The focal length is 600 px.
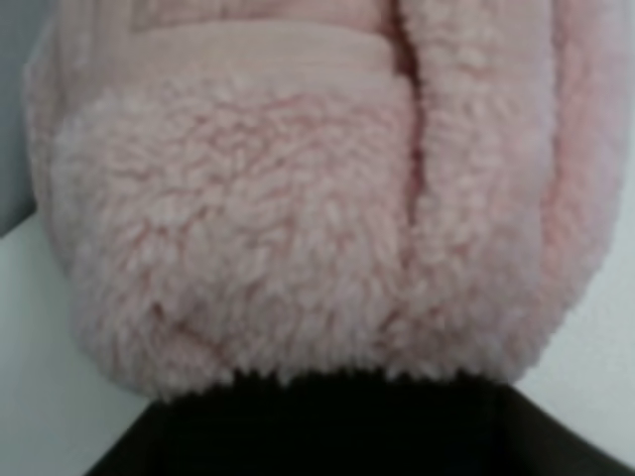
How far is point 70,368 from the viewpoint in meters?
0.14

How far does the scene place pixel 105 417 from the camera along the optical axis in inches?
5.32

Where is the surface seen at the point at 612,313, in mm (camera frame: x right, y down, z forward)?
(64, 17, 132)

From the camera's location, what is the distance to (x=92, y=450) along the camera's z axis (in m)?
0.13

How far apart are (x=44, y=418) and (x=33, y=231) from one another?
0.148 feet

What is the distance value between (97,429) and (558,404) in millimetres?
99

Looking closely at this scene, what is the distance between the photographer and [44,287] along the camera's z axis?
0.479 ft

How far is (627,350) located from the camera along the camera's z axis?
12.9 cm

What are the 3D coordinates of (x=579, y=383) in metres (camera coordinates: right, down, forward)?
(0.055, 0.031, 0.128)

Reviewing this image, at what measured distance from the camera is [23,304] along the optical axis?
0.14m

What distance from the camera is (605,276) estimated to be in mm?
134

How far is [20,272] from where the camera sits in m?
0.15

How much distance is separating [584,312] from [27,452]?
0.414 ft
